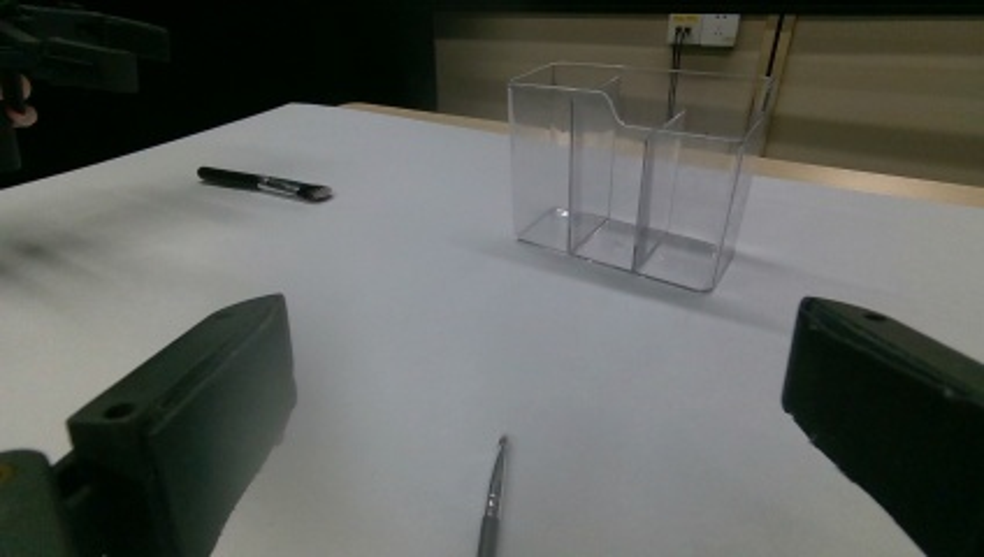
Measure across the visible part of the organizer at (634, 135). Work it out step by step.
True size ≈ 11.7 cm
Opposite edges: (627, 271), (643, 70)
Size in pixels = √((643 − 627)² + (271 − 70)²) = 202 px
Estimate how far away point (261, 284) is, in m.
0.31
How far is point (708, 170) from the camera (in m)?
0.24
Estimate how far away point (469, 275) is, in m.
0.30
